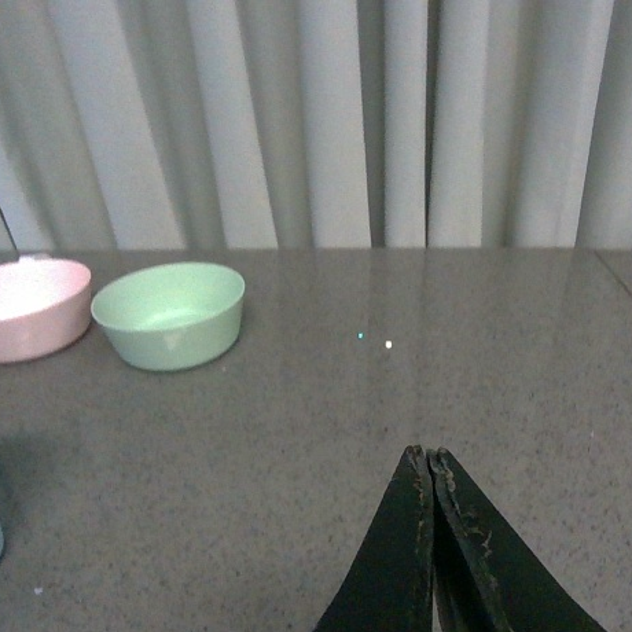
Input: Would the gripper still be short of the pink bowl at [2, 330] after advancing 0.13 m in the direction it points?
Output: Yep.
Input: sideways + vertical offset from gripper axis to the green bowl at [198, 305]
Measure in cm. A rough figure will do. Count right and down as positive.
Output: (-16, 16)
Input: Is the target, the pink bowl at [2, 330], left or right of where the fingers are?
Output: left
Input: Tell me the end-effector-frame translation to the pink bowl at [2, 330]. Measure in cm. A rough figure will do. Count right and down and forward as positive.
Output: (-28, 13, 28)
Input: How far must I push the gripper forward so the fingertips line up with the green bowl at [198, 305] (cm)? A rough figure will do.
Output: 37
